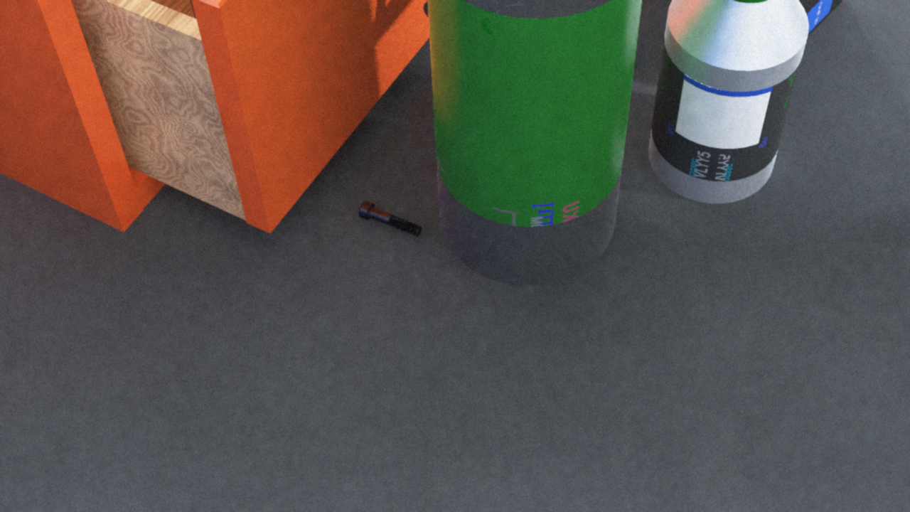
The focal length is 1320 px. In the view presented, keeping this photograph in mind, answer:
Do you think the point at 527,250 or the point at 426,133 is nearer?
the point at 527,250

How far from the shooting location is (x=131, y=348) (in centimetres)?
53.4

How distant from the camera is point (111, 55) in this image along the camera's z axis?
511mm

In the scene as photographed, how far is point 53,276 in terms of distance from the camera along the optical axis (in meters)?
0.556

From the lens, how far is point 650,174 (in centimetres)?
58.2

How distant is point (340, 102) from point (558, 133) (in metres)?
0.122

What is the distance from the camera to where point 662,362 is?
0.524 metres

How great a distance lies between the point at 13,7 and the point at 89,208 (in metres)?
0.118

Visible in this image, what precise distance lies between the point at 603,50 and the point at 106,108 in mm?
204

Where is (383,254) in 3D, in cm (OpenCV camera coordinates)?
(-3.0, -0.1, 55.9)

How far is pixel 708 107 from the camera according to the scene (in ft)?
1.725

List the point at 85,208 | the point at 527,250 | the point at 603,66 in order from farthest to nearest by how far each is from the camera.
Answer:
1. the point at 85,208
2. the point at 527,250
3. the point at 603,66

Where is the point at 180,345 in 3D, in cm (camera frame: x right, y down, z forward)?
(-11.1, 3.6, 53.4)

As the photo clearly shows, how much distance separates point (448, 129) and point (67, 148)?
0.530 ft

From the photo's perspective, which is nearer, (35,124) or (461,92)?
(461,92)

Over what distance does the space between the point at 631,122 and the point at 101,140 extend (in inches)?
9.22

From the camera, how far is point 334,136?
565 millimetres

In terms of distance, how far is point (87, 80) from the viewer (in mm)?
505

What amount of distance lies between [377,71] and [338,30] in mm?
51

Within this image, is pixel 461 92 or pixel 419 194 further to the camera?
pixel 419 194

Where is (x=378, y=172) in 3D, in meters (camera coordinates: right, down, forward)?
(-0.034, -0.037, 0.586)

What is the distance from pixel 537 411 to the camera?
20.16 inches

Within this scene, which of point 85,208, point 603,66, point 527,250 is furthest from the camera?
point 85,208
